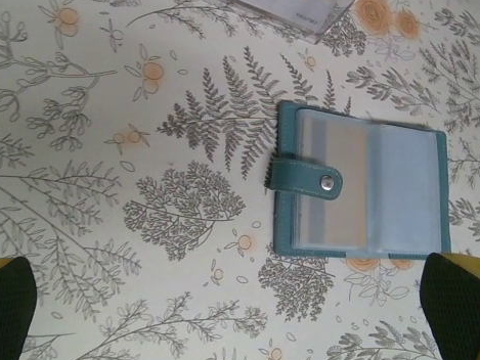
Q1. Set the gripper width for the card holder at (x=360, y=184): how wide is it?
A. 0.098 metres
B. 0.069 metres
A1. A

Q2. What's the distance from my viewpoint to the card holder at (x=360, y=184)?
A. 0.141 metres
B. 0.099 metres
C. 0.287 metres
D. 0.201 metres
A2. C

